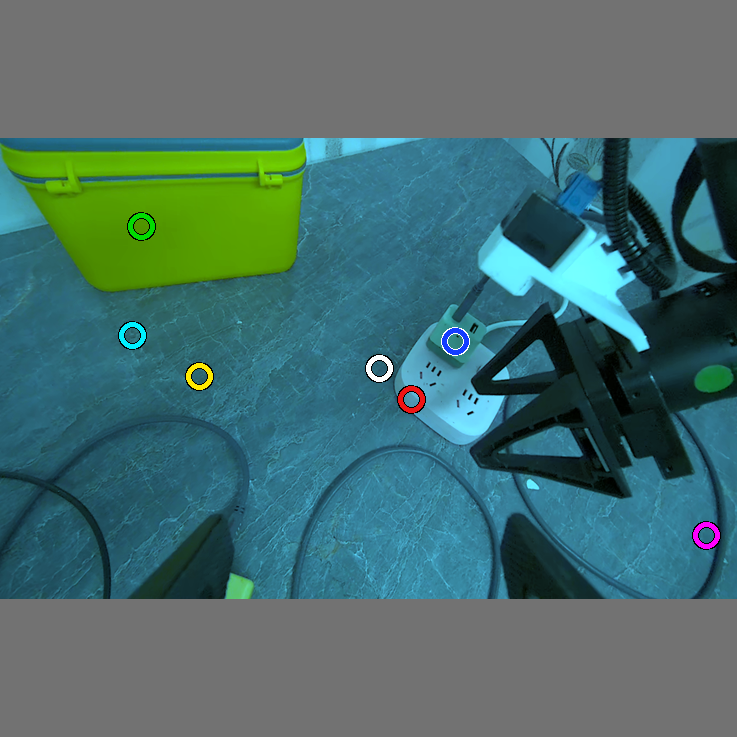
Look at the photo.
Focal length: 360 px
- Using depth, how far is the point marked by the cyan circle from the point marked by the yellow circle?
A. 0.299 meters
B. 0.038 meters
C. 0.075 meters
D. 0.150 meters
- C.
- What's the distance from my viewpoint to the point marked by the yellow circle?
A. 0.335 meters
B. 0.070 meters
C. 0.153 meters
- A.
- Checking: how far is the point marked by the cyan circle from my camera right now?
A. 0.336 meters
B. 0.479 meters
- A.
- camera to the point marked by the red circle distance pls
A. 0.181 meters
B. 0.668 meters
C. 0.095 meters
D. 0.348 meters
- D.
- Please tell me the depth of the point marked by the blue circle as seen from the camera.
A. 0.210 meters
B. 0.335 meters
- B.
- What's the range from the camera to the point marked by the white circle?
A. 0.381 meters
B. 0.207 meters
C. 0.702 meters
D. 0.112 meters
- A.
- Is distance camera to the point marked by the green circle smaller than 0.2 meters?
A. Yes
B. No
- B.
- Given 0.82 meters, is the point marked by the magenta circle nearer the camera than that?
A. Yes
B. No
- A.
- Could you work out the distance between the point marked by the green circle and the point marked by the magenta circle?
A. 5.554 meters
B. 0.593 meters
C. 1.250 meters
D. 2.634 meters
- B.
